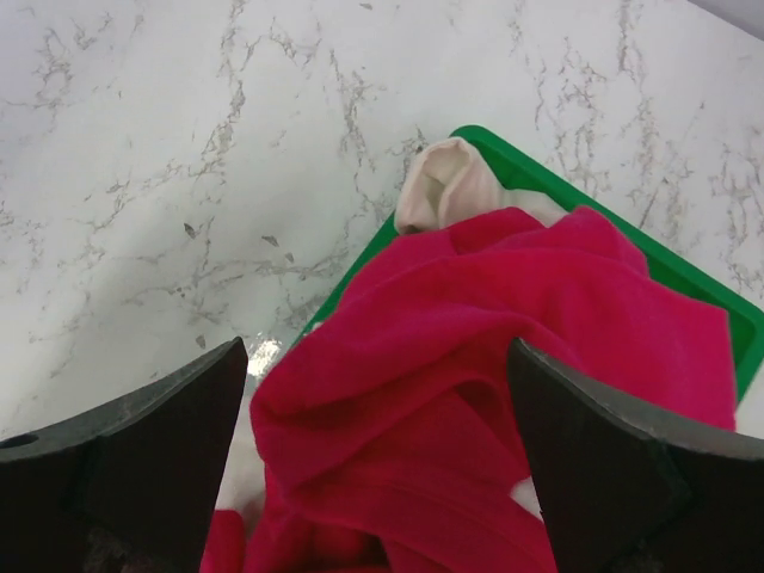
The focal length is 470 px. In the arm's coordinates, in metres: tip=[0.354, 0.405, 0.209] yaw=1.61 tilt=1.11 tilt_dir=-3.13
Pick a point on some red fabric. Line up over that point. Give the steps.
Red fabric: pixel (390, 448)
Spot straight below the gripper: (370, 359)
Gap right in the image ~ 0.007 m
Gap up in the image ~ -0.031 m
Image right, in the arm's axes = (cos(yaw), sin(yaw)) = (cos(1.61), sin(1.61)) = (-0.039, 0.999)
Image up, in the arm's axes = (-sin(yaw), cos(yaw)) = (-0.999, -0.039)
Move = gap right * image right + gap up * image up = 0.007 * (-0.039, 0.999) + (-0.031) * (-0.999, -0.039) = (0.031, 0.008) m
New position = tip + move = (0.354, 0.405) + (0.031, 0.008) = (0.385, 0.413) m
Distance to move = sqrt(0.031**2 + 0.008**2) = 0.032 m
Already lined up (within 0.02 m)? 0.032 >= 0.02, so no
